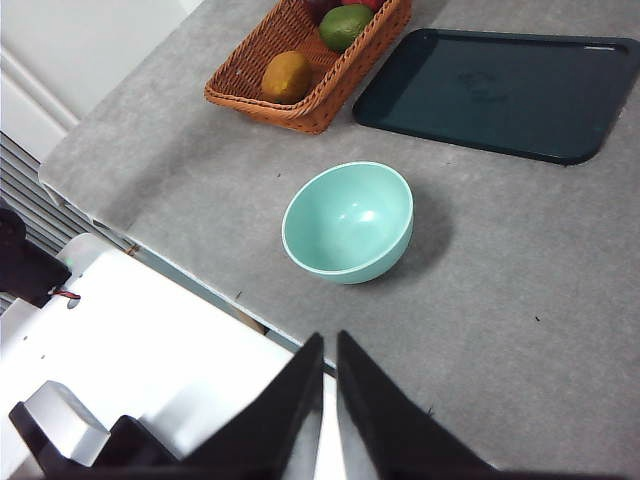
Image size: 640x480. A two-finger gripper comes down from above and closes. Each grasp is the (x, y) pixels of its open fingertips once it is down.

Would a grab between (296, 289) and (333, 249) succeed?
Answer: Yes

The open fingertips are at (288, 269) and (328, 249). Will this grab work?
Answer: Yes

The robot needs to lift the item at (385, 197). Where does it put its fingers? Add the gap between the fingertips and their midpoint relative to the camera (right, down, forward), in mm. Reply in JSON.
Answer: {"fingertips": [[275, 269], [338, 240]], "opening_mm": 68, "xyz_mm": [-21, 16, 432]}

